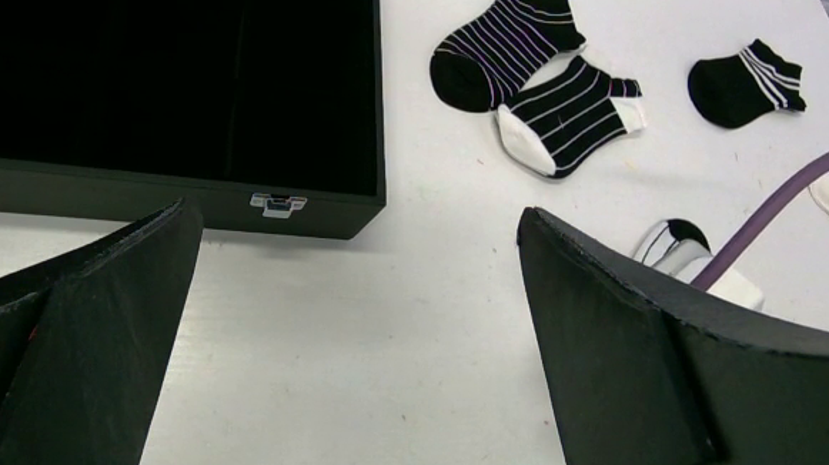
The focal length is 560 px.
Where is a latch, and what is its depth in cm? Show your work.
Location: (276, 204)
Edge pixels: (251, 204), (301, 208)
Size in the image = √((301 − 251)² + (208 − 204)²) = 50 px
Actual size ≈ 2.9 cm
Distance = focal length × actual size / size in the image = 560 × 2.9 / 50 = 32.5 cm
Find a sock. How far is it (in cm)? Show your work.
Location: (482, 64)
Edge pixels: (481, 15), (527, 80)
Size in the image = √((527 − 481)² + (80 − 15)²) = 80 px
Actual size ≈ 7.7 cm
Distance = focal length × actual size / size in the image = 560 × 7.7 / 80 = 53.9 cm
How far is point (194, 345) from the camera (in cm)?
33.8
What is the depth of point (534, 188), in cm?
47.6
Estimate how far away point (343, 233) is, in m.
0.384
